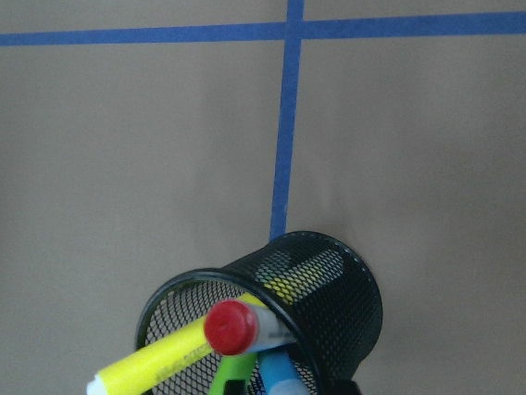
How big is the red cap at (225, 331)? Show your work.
True size ≈ 2.0 cm
Edges: (211, 346), (249, 308)
Size in pixels = √((249 − 211)² + (346 − 308)²) = 54 px
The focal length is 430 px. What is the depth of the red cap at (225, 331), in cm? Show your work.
Distance = focal length × true size ÷ size in pixels = 430 × 2.0 ÷ 54 = 15.9 cm
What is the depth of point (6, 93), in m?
0.366
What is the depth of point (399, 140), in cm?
22.2
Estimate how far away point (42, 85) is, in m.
0.344
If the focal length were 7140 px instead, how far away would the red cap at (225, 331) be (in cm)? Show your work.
Distance = focal length × true size ÷ size in pixels = 7140 × 2.0 ÷ 54 = 264.4 cm
